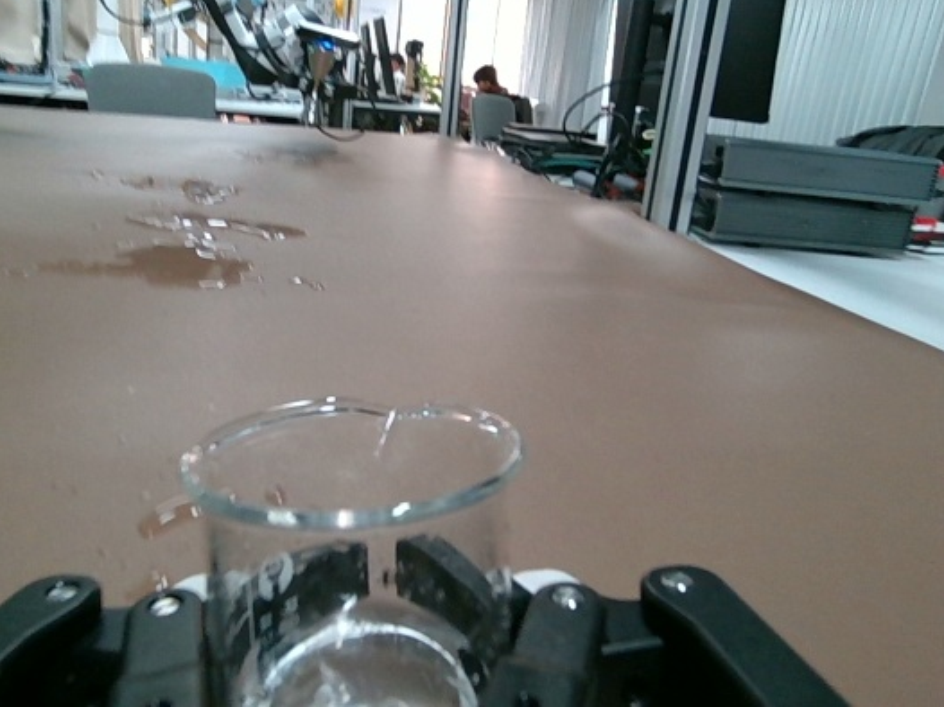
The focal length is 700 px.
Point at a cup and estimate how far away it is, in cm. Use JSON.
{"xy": [354, 514], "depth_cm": 10.9}
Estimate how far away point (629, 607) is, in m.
0.110
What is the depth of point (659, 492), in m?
0.265
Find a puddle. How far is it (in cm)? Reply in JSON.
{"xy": [196, 223], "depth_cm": 62.5}
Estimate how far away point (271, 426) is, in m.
0.154
